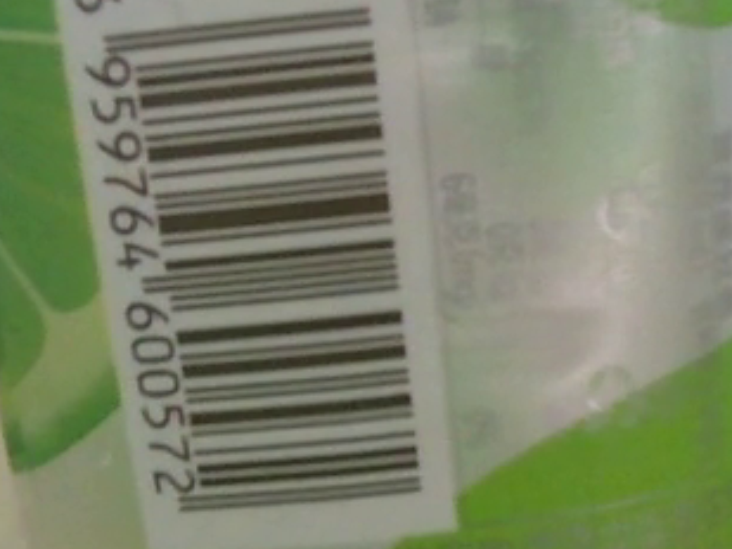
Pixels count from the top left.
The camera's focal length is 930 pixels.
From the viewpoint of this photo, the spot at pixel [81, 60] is 0.050 m away.
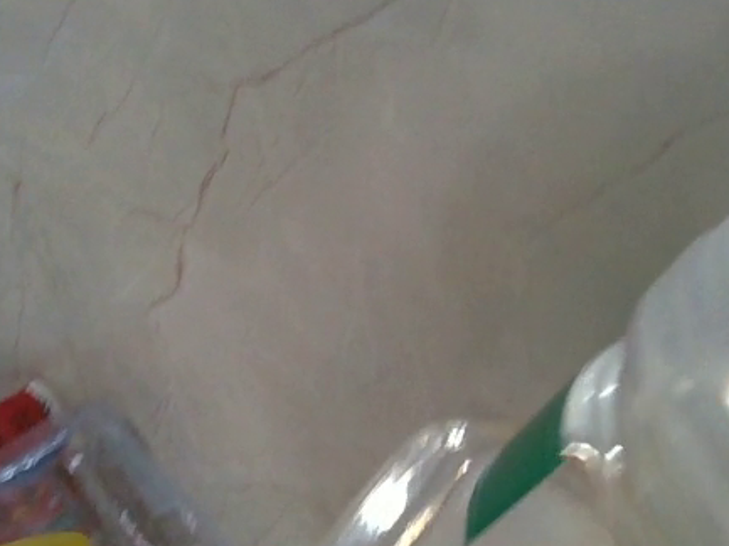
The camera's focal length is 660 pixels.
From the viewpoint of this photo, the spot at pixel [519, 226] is 0.091 m away.
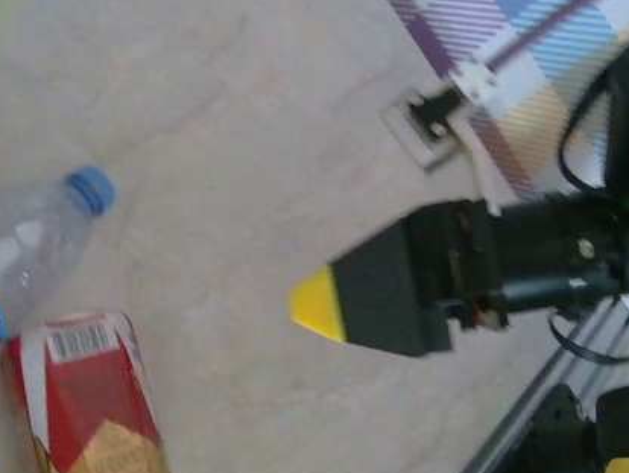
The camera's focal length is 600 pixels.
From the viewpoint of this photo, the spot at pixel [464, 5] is 0.776 m away.
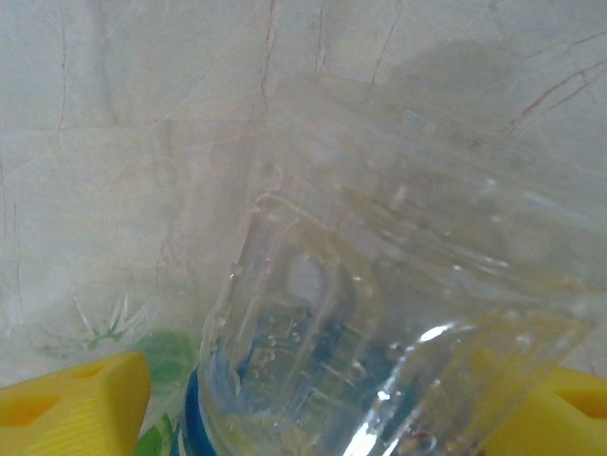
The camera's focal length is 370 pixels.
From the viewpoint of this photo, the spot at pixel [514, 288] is 0.097 m away.
